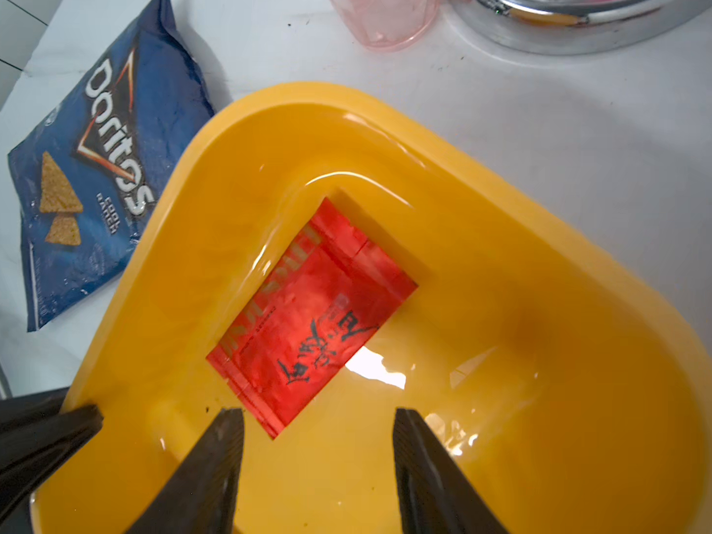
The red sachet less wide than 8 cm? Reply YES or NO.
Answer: YES
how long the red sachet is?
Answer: 9.7 cm
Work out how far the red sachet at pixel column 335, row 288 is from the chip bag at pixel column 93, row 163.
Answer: 23.0 cm
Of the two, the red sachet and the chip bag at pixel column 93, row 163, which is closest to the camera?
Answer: The red sachet
